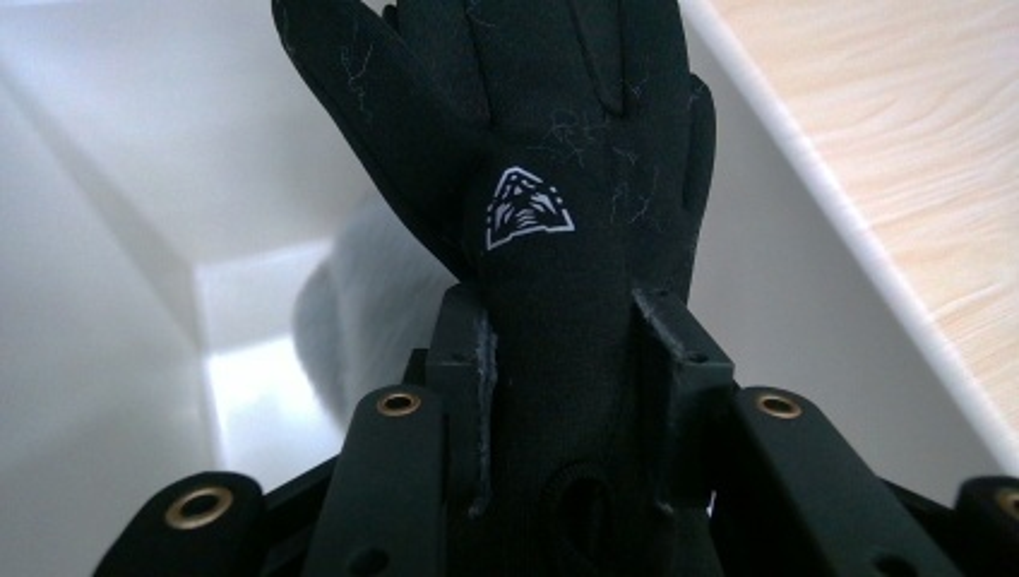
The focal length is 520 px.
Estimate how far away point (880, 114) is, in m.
0.378
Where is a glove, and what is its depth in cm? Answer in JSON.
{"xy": [522, 111], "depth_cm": 11.0}
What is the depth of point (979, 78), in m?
0.411
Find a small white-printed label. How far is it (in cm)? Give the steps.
Position in the image: (529, 210)
Edge pixels: (490, 211), (558, 195)
Size in the image = sqrt((558 - 490)^2 + (211 - 195)^2) = 70 px
Real size ≈ 1.3 cm
Distance = focal length * real size / size in the image = 520 * 1.3 / 70 = 9.7 cm
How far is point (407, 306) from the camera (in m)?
0.268
